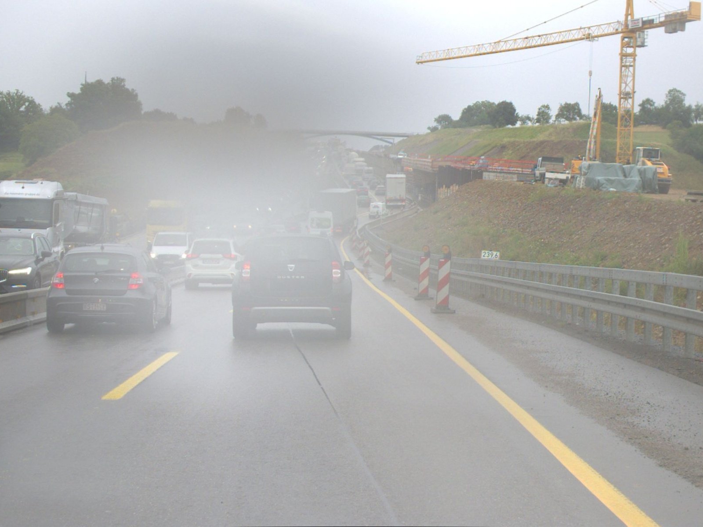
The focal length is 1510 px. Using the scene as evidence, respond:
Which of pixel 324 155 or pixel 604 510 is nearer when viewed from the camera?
pixel 604 510

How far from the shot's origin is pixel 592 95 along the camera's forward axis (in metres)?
9.25

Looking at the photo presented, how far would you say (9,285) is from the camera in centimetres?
2628

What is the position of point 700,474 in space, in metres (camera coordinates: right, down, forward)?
(2.14, 1.29, 9.24)

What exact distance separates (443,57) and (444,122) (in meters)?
1.77

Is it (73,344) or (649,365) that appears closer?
(649,365)

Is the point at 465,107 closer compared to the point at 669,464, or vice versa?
the point at 669,464

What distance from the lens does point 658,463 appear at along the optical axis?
922 cm

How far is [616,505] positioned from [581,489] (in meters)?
0.34

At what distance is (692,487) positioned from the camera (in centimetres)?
915

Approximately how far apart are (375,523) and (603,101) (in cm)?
301

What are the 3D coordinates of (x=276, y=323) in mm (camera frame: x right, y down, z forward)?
(-1099, 870, 21993)

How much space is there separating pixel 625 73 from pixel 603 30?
30 centimetres

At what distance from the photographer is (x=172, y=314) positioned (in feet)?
76.3

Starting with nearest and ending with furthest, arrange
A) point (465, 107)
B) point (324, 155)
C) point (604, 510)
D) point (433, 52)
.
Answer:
point (604, 510) → point (324, 155) → point (465, 107) → point (433, 52)

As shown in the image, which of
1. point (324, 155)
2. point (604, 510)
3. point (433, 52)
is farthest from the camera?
point (433, 52)

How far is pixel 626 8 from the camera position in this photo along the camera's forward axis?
359 inches

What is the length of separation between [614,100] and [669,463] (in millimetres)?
2220

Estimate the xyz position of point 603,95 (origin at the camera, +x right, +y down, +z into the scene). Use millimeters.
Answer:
(1547, -1027, 9252)

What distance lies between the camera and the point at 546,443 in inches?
445

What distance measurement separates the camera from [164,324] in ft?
77.4

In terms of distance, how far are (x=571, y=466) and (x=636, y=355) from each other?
31.0 inches

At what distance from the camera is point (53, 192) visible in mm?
52061
